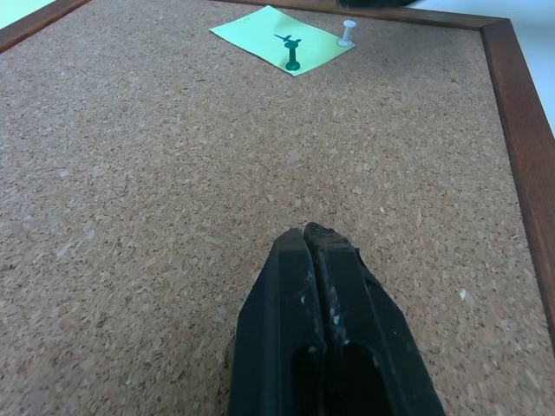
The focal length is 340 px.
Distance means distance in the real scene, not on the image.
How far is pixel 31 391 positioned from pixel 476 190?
14.3 cm

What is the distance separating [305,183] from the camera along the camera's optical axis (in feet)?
0.40

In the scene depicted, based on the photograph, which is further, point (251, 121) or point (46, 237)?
point (251, 121)

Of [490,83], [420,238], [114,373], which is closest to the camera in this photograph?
[114,373]

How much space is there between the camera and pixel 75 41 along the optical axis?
19.6cm

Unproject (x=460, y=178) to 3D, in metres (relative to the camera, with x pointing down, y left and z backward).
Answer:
(-0.012, -0.067, -0.124)

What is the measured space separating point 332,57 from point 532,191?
11.5cm

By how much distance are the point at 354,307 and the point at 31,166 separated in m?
0.13

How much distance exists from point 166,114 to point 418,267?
118mm

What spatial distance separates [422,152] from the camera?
5.27 inches

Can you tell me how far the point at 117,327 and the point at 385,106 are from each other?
135 mm

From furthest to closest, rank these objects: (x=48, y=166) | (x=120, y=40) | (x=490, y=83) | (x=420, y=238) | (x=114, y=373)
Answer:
(x=120, y=40), (x=490, y=83), (x=48, y=166), (x=420, y=238), (x=114, y=373)

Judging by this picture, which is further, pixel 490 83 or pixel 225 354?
pixel 490 83

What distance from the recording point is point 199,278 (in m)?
0.10

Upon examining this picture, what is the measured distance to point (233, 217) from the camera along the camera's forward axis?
0.11 m

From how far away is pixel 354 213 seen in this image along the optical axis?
11.4 cm

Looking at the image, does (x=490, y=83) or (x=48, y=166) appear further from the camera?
(x=490, y=83)

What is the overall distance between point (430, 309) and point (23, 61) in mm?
223

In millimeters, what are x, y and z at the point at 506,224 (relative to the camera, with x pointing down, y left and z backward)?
(4, -74, -111)

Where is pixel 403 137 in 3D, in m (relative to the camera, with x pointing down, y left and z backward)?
(-0.031, -0.051, -0.140)

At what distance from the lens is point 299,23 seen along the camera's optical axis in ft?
0.69

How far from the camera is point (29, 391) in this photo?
0.08 m

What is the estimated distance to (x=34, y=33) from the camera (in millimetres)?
203
